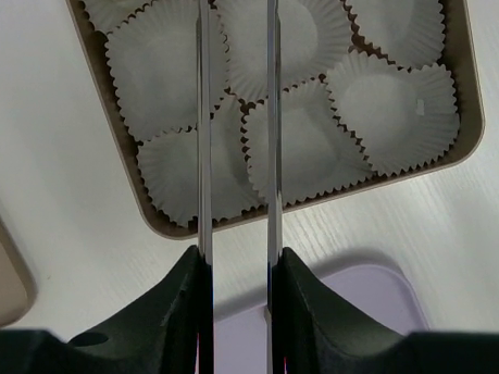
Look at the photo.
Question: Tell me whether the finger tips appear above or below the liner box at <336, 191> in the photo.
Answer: Below

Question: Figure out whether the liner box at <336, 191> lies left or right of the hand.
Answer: Right

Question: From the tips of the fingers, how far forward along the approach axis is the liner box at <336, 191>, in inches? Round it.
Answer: Approximately 3 in

